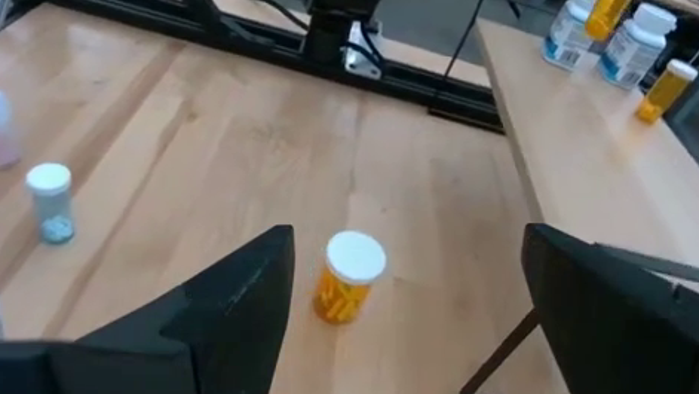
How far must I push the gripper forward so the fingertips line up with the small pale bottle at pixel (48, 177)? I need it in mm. Approx. 208 mm.
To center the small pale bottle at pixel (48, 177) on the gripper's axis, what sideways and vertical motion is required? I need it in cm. The gripper should go 22.8 cm left and 7.1 cm down.
